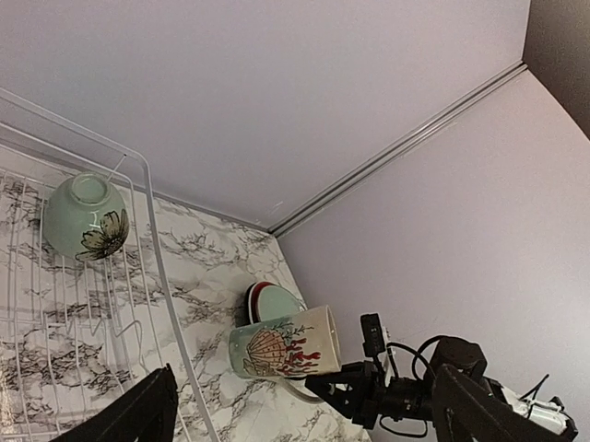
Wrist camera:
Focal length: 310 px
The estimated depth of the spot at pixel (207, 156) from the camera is 565 mm.
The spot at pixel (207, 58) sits 388 mm from the camera.
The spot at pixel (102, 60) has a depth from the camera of 308 mm.
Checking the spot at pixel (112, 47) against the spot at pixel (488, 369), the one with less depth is the spot at pixel (112, 47).
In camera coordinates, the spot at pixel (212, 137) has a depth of 531 mm.
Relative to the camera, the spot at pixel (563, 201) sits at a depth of 600 mm.
